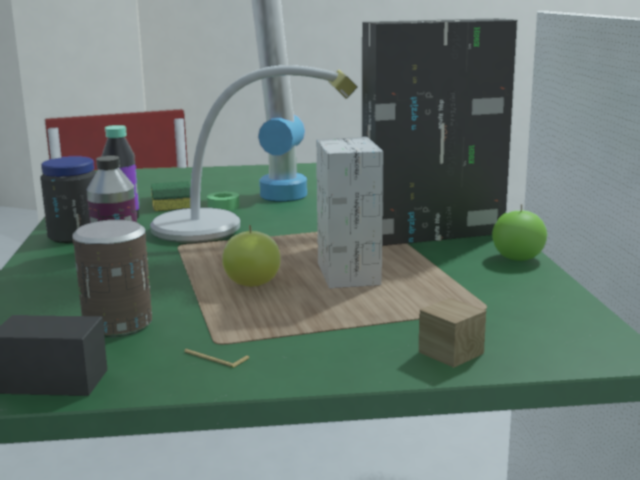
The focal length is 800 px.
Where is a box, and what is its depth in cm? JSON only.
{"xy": [440, 123], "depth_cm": 109.8}
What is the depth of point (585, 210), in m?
1.457
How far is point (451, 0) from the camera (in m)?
3.414
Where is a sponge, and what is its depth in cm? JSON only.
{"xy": [171, 195], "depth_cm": 133.0}
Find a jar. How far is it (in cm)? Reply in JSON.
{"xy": [66, 196], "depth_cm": 113.9}
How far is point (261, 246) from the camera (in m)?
0.954
